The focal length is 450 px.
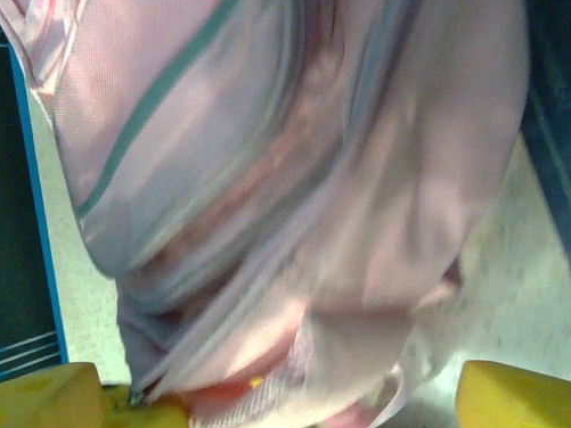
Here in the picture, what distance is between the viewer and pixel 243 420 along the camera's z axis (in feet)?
0.55

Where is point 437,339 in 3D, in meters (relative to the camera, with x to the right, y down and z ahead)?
(0.073, 0.060, 0.215)

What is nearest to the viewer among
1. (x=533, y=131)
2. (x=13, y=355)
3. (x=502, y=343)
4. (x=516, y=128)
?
(x=516, y=128)

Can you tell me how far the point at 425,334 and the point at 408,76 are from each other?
13.9 centimetres

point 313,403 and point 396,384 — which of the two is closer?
point 313,403

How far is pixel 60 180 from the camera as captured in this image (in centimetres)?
52.1

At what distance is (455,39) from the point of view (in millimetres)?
127

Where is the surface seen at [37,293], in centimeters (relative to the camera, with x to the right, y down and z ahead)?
(-38.4, 12.2, 67.2)

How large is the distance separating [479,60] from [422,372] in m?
0.15

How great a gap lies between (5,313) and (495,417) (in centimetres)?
72.9

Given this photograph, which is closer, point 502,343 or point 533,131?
point 533,131

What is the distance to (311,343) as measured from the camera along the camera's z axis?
138 millimetres

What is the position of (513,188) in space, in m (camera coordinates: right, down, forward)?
(0.090, -0.010, 0.179)

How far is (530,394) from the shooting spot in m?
0.07

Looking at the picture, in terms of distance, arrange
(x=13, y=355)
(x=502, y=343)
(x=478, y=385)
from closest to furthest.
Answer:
(x=478, y=385), (x=502, y=343), (x=13, y=355)

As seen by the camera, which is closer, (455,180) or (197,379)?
(455,180)

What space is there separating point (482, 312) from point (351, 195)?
0.11 meters

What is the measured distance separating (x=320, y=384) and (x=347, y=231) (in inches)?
2.05

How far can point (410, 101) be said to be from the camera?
5.06 inches

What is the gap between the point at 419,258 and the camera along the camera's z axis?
5.74 inches

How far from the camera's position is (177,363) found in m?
0.17

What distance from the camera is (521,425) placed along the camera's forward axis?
7.1cm

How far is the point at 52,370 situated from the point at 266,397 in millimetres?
89
